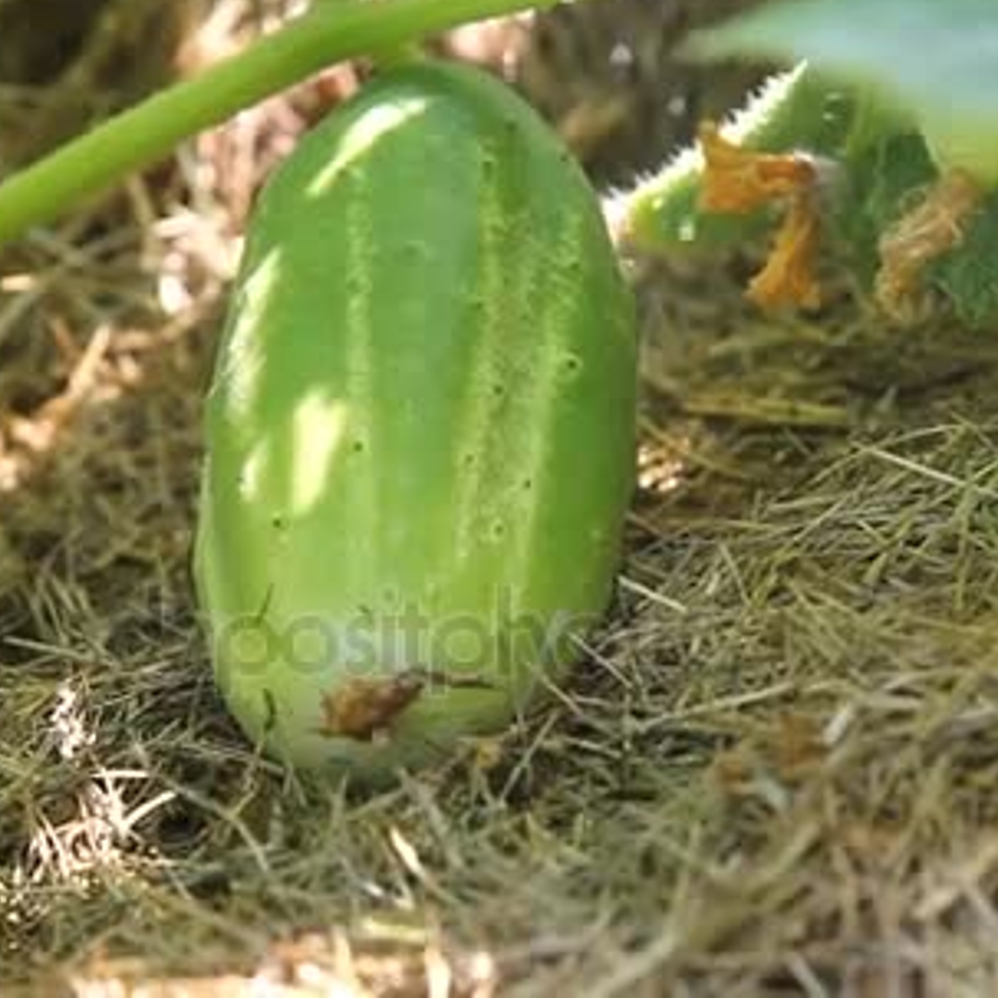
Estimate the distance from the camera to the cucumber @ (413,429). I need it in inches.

24.0 inches

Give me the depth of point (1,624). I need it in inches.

26.6 inches

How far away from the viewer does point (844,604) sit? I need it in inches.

24.2 inches

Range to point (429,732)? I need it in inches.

23.7 inches

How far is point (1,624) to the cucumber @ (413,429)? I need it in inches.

3.9 inches

